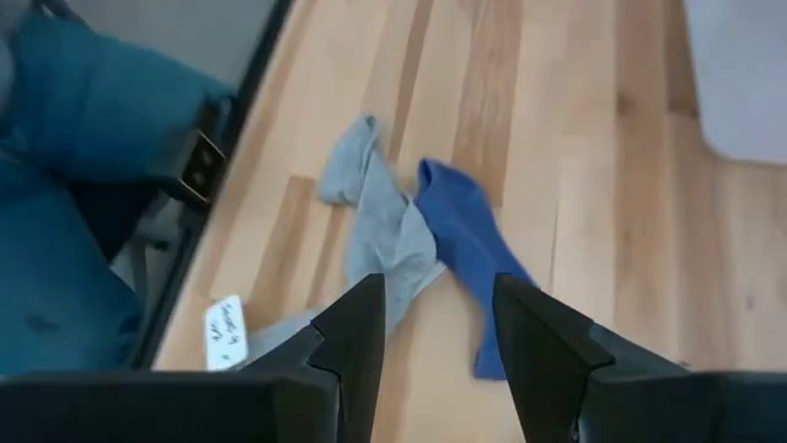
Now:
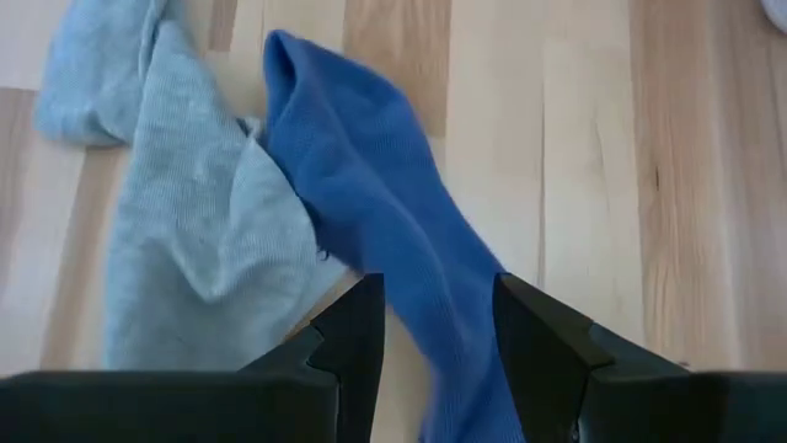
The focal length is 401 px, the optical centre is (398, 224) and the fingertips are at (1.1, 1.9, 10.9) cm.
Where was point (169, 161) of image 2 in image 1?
[372, 212]
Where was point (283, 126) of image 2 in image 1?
[424, 198]
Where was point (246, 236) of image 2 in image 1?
[405, 245]
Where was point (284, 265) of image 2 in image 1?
[421, 256]
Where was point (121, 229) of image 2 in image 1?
[353, 238]
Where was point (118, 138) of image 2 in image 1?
[349, 201]
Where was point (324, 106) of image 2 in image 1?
[443, 191]
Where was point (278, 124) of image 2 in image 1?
[422, 198]
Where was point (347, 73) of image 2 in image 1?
[453, 175]
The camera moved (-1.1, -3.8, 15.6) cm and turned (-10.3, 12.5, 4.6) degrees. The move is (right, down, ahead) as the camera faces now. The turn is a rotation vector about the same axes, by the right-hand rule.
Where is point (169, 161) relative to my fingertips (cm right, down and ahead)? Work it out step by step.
Match in image 1: (372, 212)
Lens distortion: small
Without the rotation = (372, 212) rotated by (10.3, -12.5, -4.6) degrees = (276, 142)
Shift in x = 276 - 169 = 107 px
Pixels from centre = 276 - 398 = -122 px
Depth = (focal length × move right - pixels from centre × move ahead) / shift = (401 × (-1.1) - (-122) × 15.6) / 107 = (-441.1 - (-1903.2)) / 107 = 1462.1 / 107 = 13.7 cm
Right of the camera = (x - centre x) × depth / focal length = (169 - 398) × 13.7 / 401 = -7.8 cm
Down from the camera = (y - centre y) × depth / focal length = (161 - 224) × 13.7 / 401 = -2.2 cm
Offset = (right, down, depth) - fingertips = (-7.8, -2.2, 13.7) - (1.1, 1.9, 10.9) = (-8.9, -4.1, 2.8) cm
Would the fingertips close on that exact spot? no
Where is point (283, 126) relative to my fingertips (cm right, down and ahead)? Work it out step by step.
Match in image 1: (424, 198)
Lens distortion: small
Without the rotation = (424, 198) rotated by (10.3, -12.5, -4.6) degrees = (330, 125)
Shift in x = 330 - 283 = 47 px
Pixels from centre = 330 - 398 = -68 px
Depth = (focal length × move right - pixels from centre × move ahead) / shift = (401 × (-1.1) - (-68) × 15.6) / 47 = (-441.1 - (-1060.8)) / 47 = 619.7 / 47 = 13.2 cm
Right of the camera = (x - centre x) × depth / focal length = (283 - 398) × 13.2 / 401 = -3.8 cm
Down from the camera = (y - centre y) × depth / focal length = (126 - 224) × 13.2 / 401 = -3.2 cm
Offset = (right, down, depth) - fingertips = (-3.8, -3.2, 13.2) - (1.1, 1.9, 10.9) = (-4.9, -5.1, 2.3) cm
Would the fingertips close on that exact spot? no
